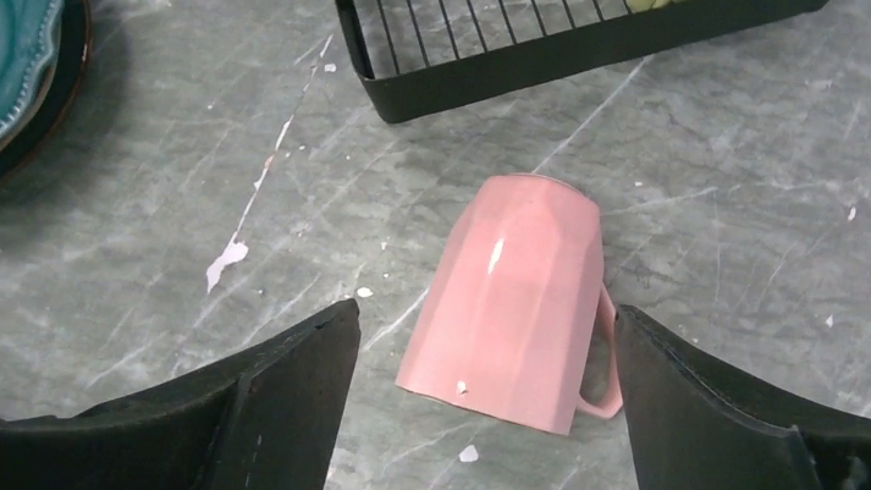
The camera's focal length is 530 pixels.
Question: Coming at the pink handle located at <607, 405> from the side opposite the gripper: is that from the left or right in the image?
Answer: right

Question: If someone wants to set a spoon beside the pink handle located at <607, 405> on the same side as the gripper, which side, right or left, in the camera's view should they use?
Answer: left

